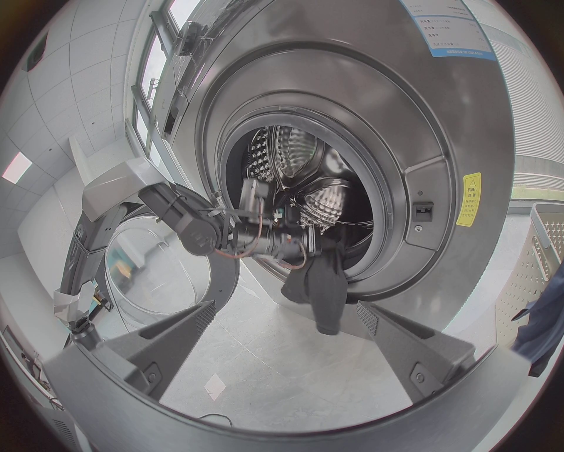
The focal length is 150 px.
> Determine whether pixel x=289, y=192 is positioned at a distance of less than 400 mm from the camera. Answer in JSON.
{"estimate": false}
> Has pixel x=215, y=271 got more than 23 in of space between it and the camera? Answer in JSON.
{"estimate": false}
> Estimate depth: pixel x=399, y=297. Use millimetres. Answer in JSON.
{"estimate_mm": 192}
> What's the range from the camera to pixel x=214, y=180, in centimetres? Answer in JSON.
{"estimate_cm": 32.6}
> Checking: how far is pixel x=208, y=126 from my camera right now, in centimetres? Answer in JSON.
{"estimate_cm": 22.2}
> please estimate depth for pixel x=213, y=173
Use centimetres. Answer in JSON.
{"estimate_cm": 30.9}
